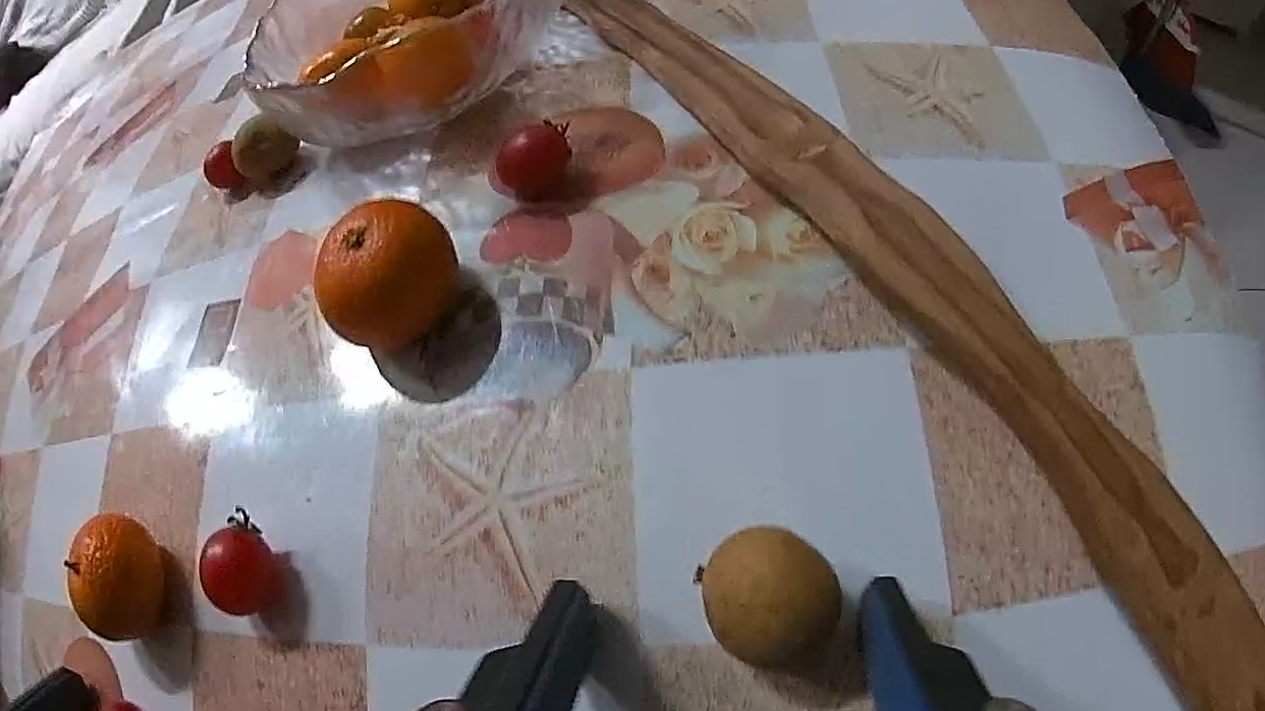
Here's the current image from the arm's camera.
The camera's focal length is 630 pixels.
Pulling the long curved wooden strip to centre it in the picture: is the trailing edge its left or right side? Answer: right
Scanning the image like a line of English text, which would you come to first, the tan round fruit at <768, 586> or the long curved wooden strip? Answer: the tan round fruit
